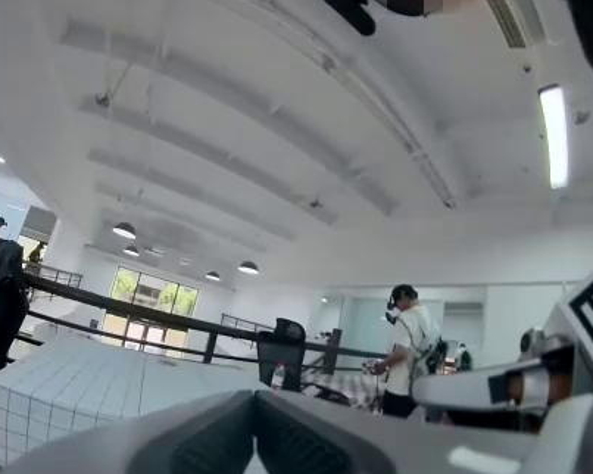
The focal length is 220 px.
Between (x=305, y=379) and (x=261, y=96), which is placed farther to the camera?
(x=261, y=96)

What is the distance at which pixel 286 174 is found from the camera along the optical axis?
400.8 cm

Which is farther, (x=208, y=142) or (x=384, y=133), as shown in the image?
(x=208, y=142)

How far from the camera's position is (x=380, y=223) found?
14.836ft

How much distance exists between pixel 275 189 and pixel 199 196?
5.557 ft

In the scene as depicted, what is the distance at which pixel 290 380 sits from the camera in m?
1.430

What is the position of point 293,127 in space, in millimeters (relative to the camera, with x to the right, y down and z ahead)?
(-2, -1509, 3023)

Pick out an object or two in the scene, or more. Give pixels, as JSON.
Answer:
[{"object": "ceiling strip", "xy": [555, 136]}]

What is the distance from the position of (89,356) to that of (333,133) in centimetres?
339.0

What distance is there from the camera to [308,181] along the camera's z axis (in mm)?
4079

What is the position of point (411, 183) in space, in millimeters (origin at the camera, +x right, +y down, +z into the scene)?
(1840, -889, 3550)

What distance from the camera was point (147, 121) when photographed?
2.903m

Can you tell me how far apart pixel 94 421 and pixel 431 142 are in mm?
3403

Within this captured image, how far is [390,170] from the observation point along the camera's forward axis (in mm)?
3421

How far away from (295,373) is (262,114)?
294.0 cm

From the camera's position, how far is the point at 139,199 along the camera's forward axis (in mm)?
4446

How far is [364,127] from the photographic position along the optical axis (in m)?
2.820
